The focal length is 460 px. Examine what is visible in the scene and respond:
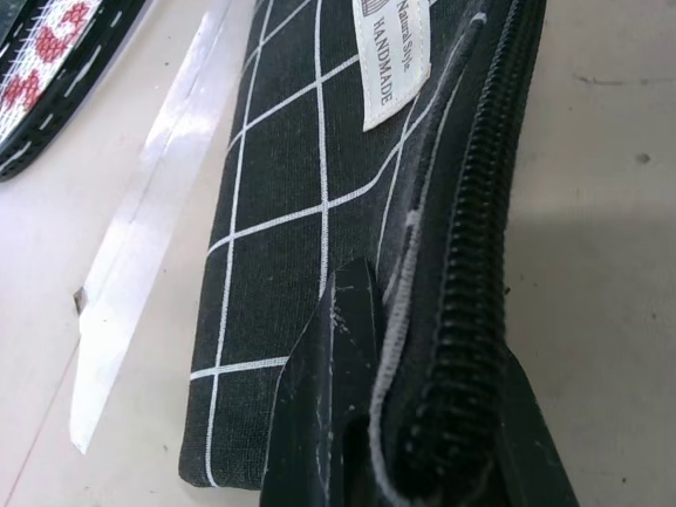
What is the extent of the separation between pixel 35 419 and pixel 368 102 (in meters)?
0.19

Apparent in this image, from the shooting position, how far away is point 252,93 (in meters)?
0.17

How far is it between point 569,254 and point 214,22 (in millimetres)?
224

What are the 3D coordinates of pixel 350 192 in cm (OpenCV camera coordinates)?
(0.3, -1.6, 11.9)

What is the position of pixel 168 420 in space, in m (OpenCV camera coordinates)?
(-0.055, 0.054, 0.149)

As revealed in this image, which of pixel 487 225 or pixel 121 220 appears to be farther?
pixel 121 220

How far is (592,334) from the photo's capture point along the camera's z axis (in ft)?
0.29

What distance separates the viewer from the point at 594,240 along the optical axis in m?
0.10

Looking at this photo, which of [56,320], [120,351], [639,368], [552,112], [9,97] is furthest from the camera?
[9,97]

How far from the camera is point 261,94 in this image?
0.16 meters

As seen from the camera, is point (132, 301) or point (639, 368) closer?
point (639, 368)

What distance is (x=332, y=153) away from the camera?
0.13 m

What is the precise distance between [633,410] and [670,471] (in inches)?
0.40

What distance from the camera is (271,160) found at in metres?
0.15

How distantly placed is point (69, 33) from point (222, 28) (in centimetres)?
19.4

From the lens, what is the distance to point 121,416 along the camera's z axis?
165mm

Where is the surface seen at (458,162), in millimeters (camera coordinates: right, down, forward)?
(17, -13, 66)

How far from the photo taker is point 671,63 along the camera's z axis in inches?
3.79

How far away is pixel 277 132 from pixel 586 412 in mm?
115

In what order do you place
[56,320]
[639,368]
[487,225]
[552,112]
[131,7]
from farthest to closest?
[131,7]
[56,320]
[552,112]
[639,368]
[487,225]

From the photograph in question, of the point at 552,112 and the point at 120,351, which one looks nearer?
the point at 552,112

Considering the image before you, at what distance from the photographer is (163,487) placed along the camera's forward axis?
0.14 m

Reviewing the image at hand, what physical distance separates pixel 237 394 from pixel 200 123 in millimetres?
137
